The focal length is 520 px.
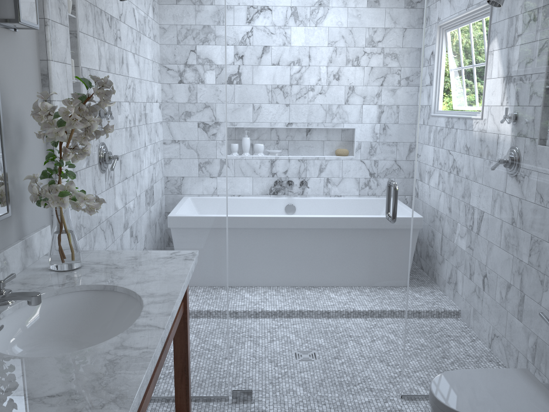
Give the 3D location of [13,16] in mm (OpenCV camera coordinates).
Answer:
(-877, -636, 1753)

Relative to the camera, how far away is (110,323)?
5.63ft

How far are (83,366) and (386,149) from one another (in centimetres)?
557

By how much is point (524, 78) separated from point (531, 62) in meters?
0.19

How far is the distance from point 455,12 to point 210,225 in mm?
3918

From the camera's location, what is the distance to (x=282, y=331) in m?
4.66

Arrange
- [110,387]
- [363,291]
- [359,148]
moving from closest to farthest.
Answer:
[110,387]
[363,291]
[359,148]

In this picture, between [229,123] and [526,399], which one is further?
[229,123]

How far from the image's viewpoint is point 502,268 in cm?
485

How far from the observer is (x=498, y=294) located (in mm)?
4846

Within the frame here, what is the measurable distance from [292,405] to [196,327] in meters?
2.58

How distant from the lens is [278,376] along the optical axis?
164 inches

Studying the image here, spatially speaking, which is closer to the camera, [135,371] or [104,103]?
[135,371]

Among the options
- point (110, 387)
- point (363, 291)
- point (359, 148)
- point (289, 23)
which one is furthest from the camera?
point (289, 23)

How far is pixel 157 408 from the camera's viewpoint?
2.41 m

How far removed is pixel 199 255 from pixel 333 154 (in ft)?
6.98

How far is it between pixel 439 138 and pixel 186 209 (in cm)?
303

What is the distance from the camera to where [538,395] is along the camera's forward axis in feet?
6.20

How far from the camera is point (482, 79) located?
5932 mm

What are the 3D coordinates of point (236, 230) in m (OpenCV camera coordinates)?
(-0.40, 0.25, 5.43)

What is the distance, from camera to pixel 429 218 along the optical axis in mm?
5890

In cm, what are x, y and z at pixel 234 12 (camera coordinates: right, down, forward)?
(-52, -254, 684)

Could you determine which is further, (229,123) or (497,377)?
(229,123)
